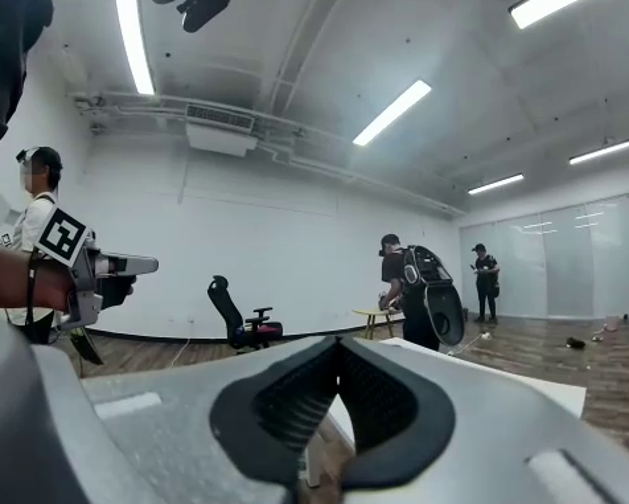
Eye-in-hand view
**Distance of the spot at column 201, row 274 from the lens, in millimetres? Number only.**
2600

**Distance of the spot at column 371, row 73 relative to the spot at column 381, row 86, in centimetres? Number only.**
24.8

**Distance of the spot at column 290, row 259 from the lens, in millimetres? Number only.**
3066

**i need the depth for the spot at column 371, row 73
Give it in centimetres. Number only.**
189.1

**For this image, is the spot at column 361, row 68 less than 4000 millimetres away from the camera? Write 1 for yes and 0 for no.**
1

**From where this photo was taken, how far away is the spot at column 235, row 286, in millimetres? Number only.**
2750

